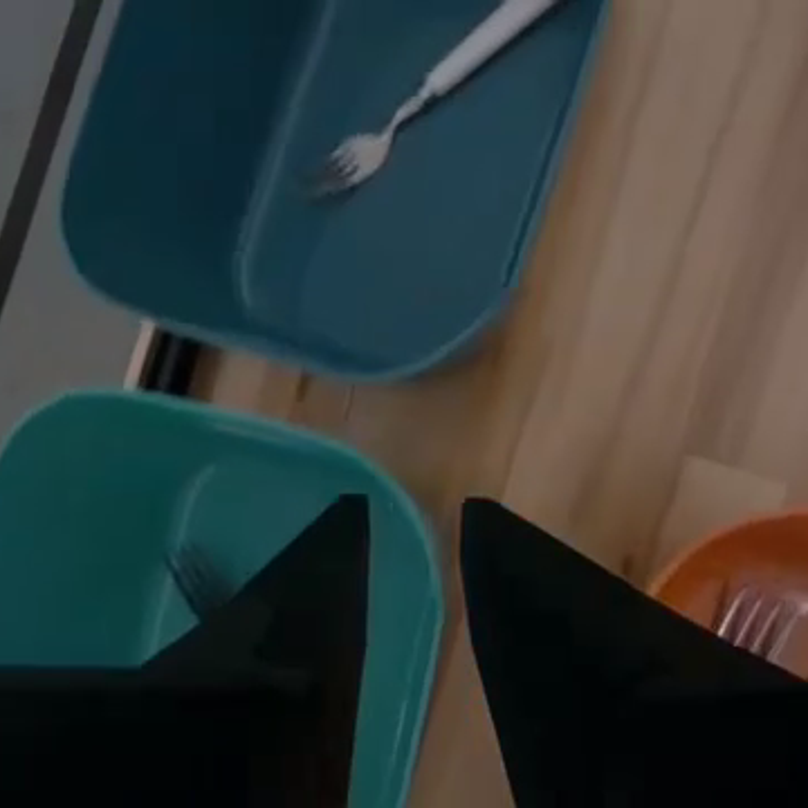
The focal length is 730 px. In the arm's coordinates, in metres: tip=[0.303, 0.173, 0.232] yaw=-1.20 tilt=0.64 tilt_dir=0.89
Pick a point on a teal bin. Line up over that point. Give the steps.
Teal bin: pixel (135, 474)
Spot straight below the gripper: (568, 549)
Offset right in the picture ≈ -0.194 m
Offset up in the picture ≈ 0.037 m
Picture right, in the arm's axes = (cos(yaw), sin(yaw)) = (cos(-1.20), sin(-1.20)) = (0.362, -0.932)
Picture up, in the arm's axes = (-sin(yaw), cos(yaw)) = (0.932, 0.362)
Move = offset right · picture right + offset up · picture up = -0.194 · (0.362, -0.932) + 0.037 · (0.932, 0.362) = (-0.036, 0.194) m
Goal = tip + move = (0.303, 0.173) + (-0.036, 0.194) = (0.267, 0.367) m
Length of the move = √((-0.036)² + 0.194²) = 0.197 m
Lined up before moving (within 0.02 m)? 0.197 ≥ 0.02, so no
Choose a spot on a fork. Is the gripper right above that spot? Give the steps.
Fork: pixel (360, 155)
Spot straight below the gripper: (568, 549)
Offset right in the picture ≈ -0.091 m
Offset up in the picture ≈ 0.200 m
Picture right, in the arm's axes = (cos(yaw), sin(yaw)) = (cos(-1.20), sin(-1.20)) = (0.362, -0.932)
Picture up, in the arm's axes = (-sin(yaw), cos(yaw)) = (0.932, 0.362)
Move = offset right · picture right + offset up · picture up = -0.091 · (0.362, -0.932) + 0.200 · (0.932, 0.362) = (0.153, 0.157) m
Goal = tip + move = (0.303, 0.173) + (0.153, 0.157) = (0.456, 0.330) m
Length of the move = √(0.153² + 0.157²) = 0.219 m
Lined up (within 0.02 m)? 0.219 ≥ 0.02, so no
